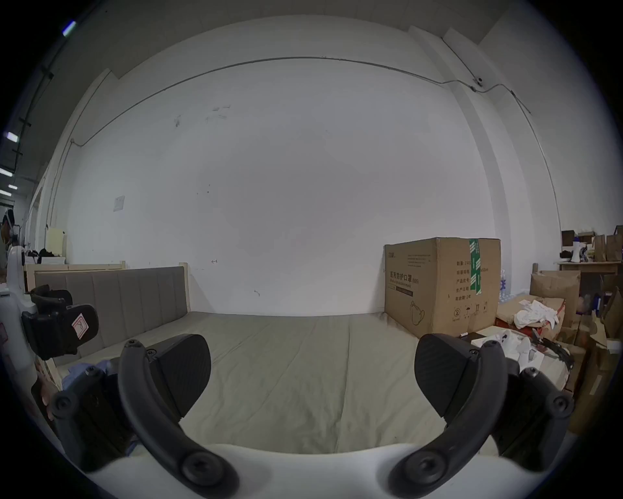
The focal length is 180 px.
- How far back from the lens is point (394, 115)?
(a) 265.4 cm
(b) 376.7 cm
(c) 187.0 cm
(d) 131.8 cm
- (d)
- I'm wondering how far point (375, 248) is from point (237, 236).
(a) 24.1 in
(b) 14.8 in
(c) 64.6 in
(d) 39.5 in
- (d)
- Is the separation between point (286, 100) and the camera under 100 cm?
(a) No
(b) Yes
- (a)
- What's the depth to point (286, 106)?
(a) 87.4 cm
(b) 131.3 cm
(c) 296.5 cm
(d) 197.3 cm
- (b)
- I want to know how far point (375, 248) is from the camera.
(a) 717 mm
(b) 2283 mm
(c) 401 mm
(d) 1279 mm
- (d)
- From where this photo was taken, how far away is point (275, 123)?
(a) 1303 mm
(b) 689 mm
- (a)
